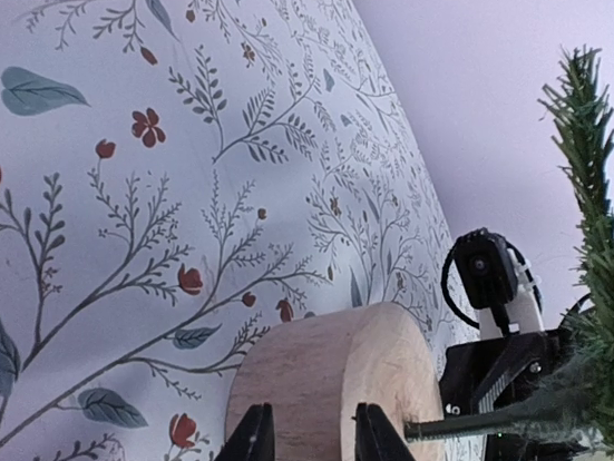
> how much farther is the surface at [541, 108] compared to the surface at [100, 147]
around 390 millimeters
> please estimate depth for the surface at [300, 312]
around 183 millimeters
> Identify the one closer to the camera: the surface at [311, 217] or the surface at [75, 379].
the surface at [75, 379]
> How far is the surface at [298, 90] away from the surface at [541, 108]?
around 462 millimeters
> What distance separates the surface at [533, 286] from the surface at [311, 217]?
around 164 millimeters
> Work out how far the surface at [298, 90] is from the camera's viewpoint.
around 255 millimeters
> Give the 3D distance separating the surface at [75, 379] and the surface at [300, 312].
around 115 millimeters
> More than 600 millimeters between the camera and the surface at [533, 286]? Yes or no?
no
